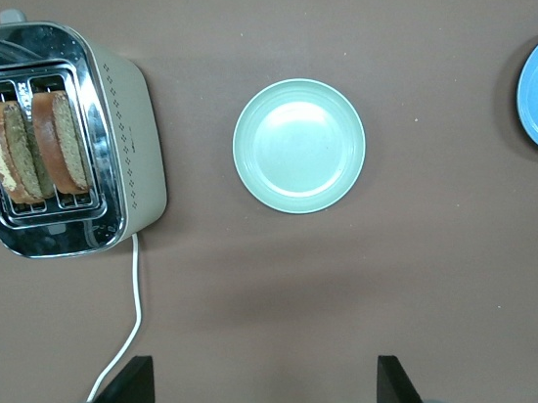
A puck slides from the toaster horizontally toward the right border of the image. Will it go over the image's central vertical line?
yes
Is the toaster lost if only the left half of the frame is kept?
no
